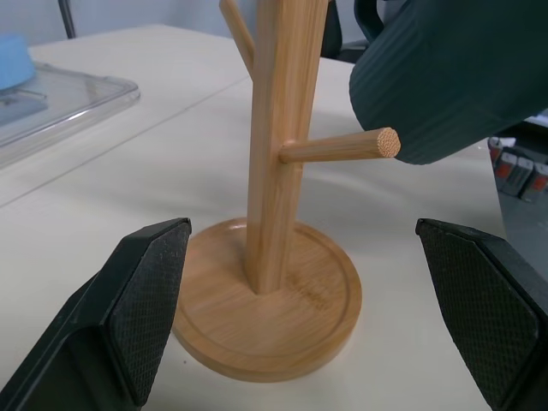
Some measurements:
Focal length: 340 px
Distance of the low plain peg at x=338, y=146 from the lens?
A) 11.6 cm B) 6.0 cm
A
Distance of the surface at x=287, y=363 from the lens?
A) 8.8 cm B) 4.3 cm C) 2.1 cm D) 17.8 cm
D
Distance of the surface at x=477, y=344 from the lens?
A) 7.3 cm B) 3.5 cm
A
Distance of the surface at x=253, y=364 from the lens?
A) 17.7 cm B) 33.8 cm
A
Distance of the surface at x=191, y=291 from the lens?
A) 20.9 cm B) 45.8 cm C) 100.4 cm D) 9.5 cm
A
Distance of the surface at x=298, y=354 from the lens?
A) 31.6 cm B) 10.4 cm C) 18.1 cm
C
